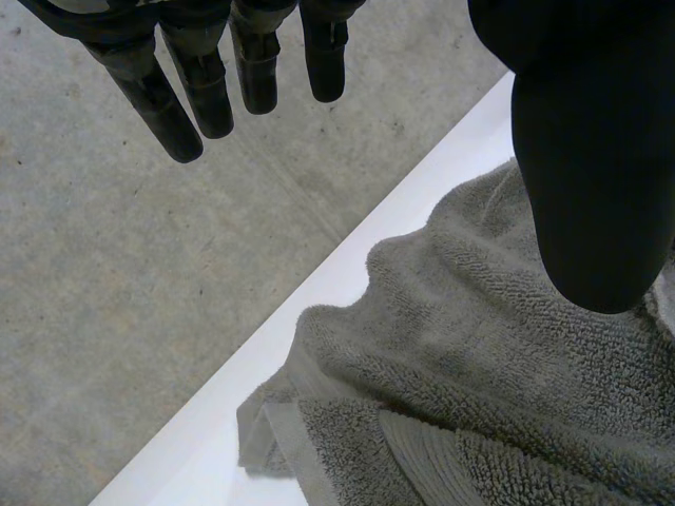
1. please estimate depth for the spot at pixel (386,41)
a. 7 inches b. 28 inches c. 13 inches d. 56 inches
b
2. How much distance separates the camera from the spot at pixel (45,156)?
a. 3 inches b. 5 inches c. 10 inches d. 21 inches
d
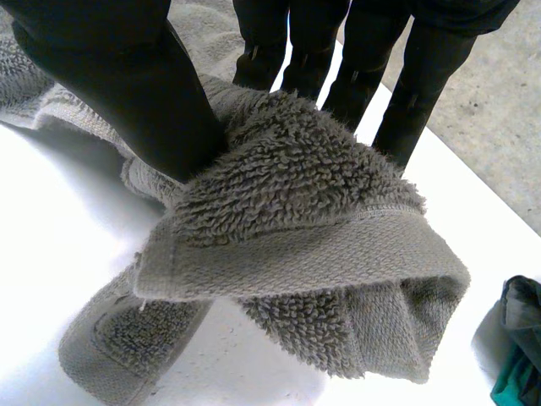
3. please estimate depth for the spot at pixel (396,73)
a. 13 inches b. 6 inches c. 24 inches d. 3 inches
c
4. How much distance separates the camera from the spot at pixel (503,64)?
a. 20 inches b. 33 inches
a
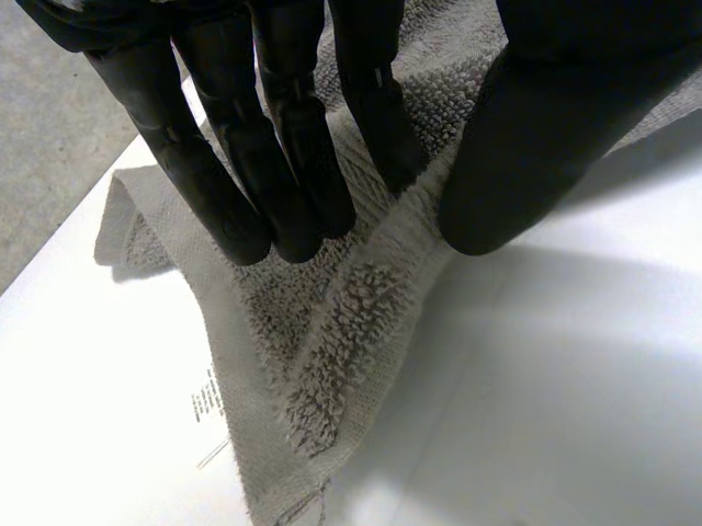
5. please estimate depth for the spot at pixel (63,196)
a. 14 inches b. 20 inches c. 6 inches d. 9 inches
b
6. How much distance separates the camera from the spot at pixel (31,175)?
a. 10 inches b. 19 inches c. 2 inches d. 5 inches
b
